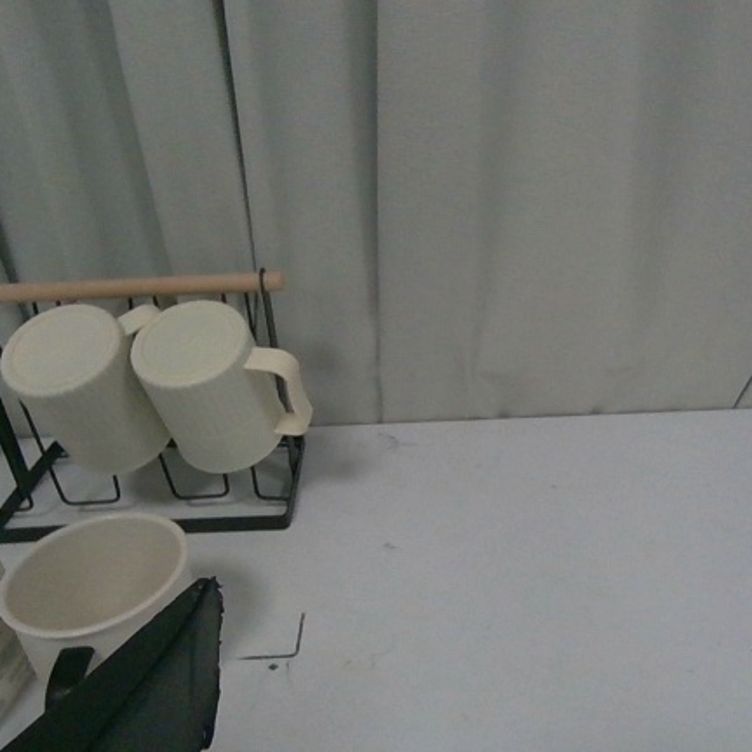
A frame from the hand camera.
Prompt: Please give the horizontal and the vertical move that line up the jaws with the cup at (93, 582).
Response: Left: 0.202 meters and down: 0.214 meters

Prompt: Which way, and how far, should the hand shift sideways to be centered on the small white mug at (65, 361)?
Response: Left: 0.228 meters

Prompt: I need the approach-axis distance from the fingertips to the cup at (93, 582).
Response: 0.229 meters

Prompt: What forward advance puts the fingertips level with the small white mug at (65, 361)?
Response: 0.311 meters

